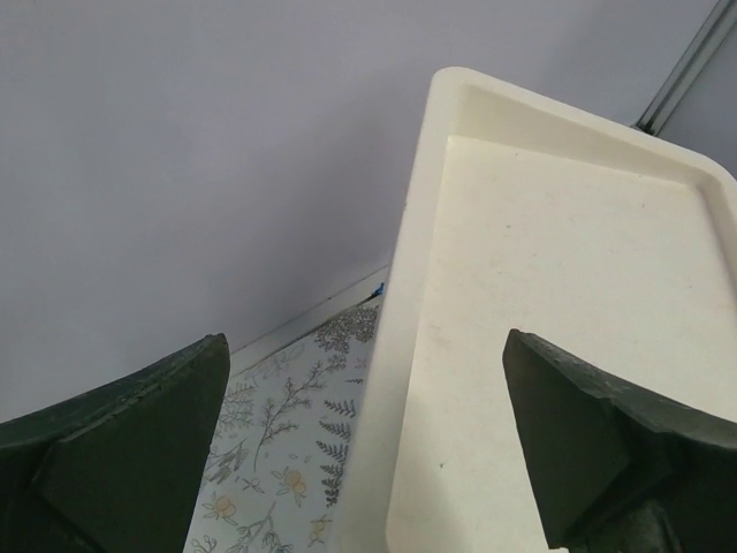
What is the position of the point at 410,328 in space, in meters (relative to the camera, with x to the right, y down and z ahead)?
(0.016, 0.019, 0.183)

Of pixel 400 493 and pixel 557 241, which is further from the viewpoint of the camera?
pixel 557 241

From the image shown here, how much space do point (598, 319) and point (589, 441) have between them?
6.39 inches

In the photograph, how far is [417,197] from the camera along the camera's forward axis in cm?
21.9

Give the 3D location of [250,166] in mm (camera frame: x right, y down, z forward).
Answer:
(-75, -70, 317)

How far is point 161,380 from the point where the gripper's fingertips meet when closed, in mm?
63

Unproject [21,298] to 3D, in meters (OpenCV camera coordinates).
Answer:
(-0.194, 0.013, 0.276)

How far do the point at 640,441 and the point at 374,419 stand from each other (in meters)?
0.096

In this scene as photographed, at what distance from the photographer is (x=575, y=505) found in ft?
0.323

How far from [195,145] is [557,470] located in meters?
0.248

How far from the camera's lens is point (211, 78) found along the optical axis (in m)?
0.255

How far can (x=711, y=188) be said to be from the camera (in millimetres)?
292

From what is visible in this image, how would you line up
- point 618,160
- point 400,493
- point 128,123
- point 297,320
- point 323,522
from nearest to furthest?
point 400,493, point 128,123, point 618,160, point 323,522, point 297,320

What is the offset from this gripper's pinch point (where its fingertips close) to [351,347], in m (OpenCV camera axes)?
(-0.015, 0.049, 0.334)

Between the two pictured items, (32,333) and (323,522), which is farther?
(323,522)

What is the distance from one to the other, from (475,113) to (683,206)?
13.6cm

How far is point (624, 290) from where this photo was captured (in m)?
0.250

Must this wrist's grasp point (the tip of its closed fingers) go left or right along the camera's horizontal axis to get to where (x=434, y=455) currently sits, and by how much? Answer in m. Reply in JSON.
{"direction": "right", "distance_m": 0.027}

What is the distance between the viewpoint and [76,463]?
7.3 centimetres

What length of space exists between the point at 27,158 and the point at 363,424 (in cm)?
19.5

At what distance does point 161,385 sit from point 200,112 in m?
0.202

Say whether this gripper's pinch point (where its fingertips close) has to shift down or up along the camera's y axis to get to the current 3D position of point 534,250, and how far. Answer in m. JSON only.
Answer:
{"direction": "up", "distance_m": 0.034}

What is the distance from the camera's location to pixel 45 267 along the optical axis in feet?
0.893

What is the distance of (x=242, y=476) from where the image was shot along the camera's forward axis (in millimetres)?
405

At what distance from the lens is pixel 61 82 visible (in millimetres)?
211

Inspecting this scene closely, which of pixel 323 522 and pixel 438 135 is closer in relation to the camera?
pixel 438 135

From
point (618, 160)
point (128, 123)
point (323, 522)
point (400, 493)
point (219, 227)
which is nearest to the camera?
point (400, 493)
